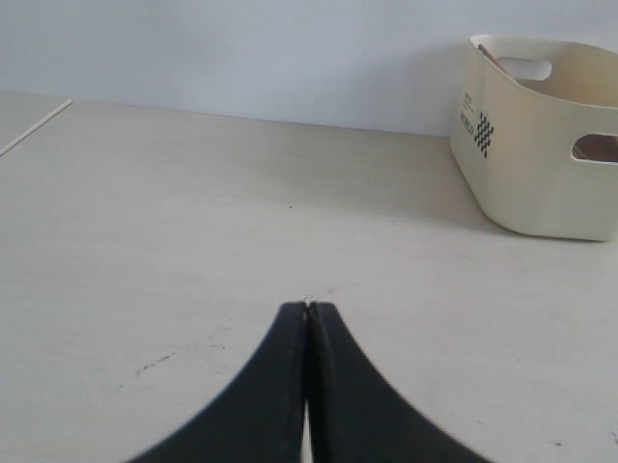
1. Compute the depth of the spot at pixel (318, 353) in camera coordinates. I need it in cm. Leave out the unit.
9.1
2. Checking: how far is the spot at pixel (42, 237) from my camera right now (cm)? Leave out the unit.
43.0
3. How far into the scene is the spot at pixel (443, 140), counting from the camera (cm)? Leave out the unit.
67.4
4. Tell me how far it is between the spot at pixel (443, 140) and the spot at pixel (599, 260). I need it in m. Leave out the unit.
0.274
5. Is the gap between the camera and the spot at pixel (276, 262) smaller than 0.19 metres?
No
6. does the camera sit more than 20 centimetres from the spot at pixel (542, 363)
Yes
